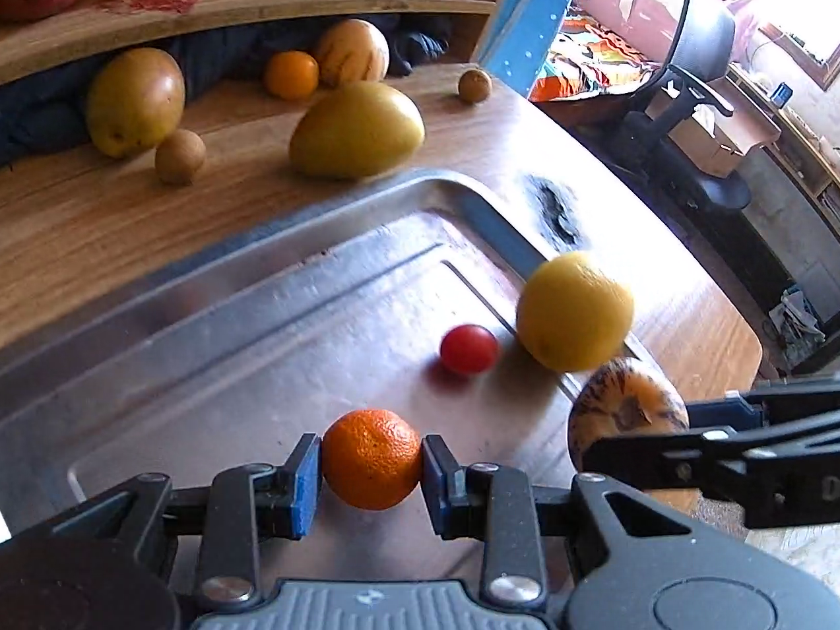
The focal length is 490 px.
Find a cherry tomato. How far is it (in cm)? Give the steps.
Location: (467, 349)
Endpoints: (439, 349), (499, 349)
Apparent size = 499 - 439 = 60 px
Physical size: about 2.6 cm
Depth = focal length * physical size / apparent size = 490 * 2.6 / 60 = 21.2 cm
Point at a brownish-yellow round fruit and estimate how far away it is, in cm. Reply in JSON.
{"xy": [134, 107], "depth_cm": 20.2}
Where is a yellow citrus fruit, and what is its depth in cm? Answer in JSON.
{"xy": [573, 313], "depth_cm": 19.2}
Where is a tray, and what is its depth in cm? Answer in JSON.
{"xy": [200, 370], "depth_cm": 18.0}
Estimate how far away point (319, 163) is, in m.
0.24
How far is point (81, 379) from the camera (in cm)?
16.2
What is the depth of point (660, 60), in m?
1.72
